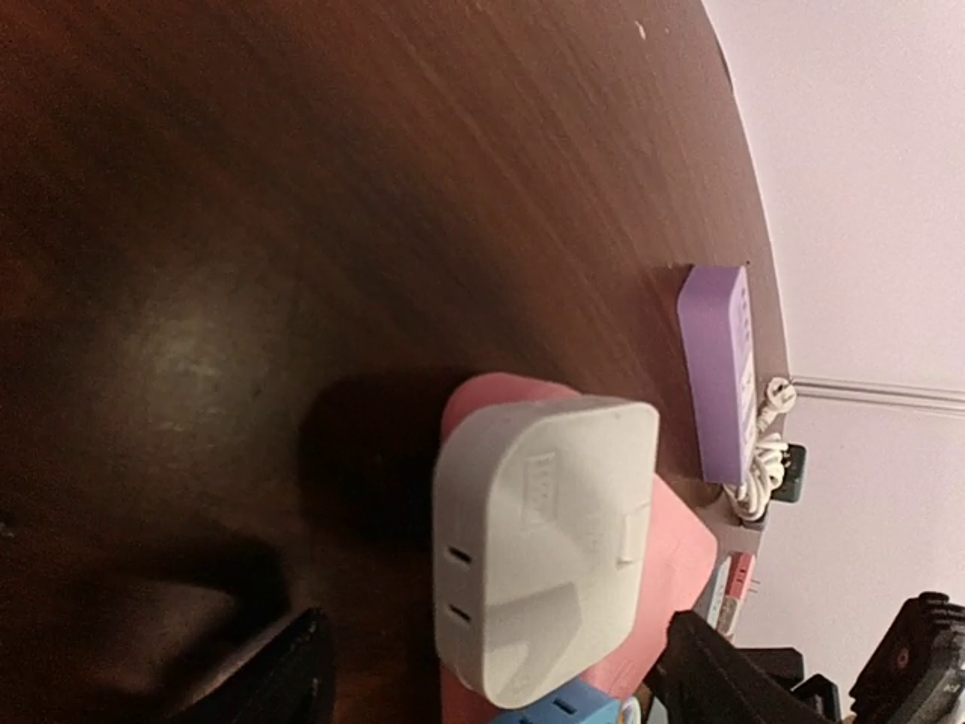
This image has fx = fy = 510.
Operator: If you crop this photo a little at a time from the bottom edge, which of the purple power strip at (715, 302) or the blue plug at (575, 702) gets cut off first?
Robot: the blue plug
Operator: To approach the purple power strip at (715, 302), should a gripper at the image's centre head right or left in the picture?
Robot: right
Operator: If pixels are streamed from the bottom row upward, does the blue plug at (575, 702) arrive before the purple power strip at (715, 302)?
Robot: yes
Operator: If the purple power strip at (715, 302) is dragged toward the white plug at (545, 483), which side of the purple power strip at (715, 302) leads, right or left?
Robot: left
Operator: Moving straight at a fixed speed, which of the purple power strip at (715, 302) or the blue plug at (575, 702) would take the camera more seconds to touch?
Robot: the purple power strip
